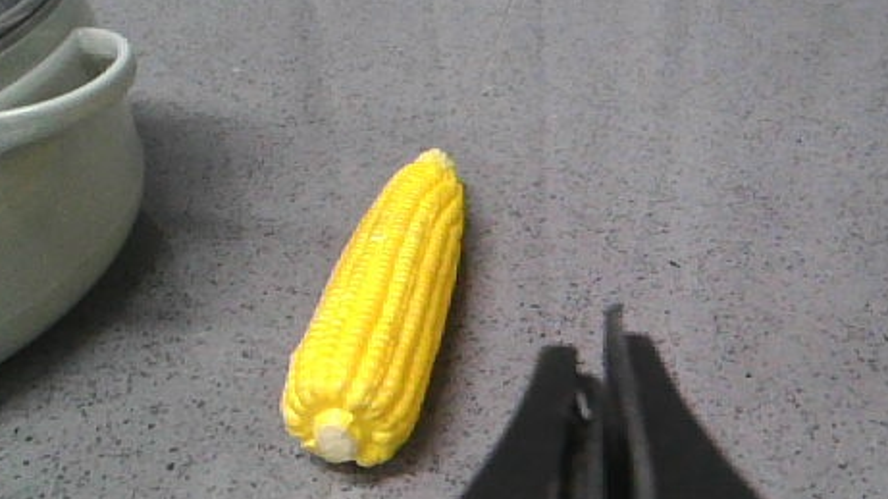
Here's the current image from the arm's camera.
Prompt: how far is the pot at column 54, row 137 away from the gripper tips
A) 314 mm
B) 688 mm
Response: A

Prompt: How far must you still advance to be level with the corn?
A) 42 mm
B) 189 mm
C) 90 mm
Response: B

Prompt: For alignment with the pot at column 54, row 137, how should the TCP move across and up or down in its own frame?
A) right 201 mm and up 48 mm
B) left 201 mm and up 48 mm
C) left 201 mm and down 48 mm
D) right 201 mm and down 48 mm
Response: C

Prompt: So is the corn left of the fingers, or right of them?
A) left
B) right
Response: A

